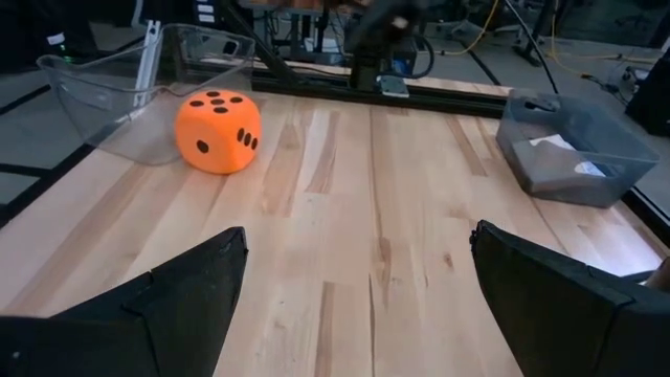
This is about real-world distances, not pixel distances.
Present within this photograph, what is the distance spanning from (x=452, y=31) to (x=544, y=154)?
14.658 feet

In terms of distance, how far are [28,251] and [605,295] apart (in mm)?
418

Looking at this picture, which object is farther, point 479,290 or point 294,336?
point 479,290

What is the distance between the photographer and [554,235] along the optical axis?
15.81 inches

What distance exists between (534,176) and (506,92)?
1.171 ft

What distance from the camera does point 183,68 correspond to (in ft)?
2.030

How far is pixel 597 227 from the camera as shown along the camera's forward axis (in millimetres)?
420

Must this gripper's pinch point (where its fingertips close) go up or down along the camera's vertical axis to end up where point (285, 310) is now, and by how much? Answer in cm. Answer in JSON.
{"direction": "down", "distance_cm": 8.8}

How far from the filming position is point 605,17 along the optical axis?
4.123 meters

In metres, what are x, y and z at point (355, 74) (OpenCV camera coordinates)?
(0.041, -0.203, 0.626)

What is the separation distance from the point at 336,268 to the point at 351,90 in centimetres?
40.6

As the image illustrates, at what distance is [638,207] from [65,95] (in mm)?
740

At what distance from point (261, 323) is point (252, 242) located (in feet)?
0.295

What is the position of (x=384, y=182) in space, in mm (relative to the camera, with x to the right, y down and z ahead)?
(68, -4, 451)

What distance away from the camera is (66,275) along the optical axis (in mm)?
298

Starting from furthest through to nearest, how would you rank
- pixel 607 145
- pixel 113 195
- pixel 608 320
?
pixel 607 145 → pixel 113 195 → pixel 608 320

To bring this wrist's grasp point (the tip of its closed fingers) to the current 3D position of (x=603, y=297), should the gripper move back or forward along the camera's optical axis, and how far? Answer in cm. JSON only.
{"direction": "back", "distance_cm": 4.8}

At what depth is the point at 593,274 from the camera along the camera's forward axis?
0.232ft

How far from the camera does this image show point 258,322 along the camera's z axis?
282mm

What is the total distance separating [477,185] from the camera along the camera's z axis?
46.7 centimetres

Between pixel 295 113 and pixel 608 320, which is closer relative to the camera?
pixel 608 320

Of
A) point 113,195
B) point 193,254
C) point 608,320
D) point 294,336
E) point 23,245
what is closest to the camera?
point 608,320

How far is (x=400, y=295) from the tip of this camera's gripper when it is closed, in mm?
228

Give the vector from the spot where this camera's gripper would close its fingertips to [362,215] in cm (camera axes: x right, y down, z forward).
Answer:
(2.4, 1.5, 28.9)

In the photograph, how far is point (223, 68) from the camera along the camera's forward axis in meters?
0.622

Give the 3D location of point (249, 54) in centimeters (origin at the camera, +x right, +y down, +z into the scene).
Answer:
(-12.8, -20.2, 52.6)

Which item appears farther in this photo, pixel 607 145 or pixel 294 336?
pixel 607 145
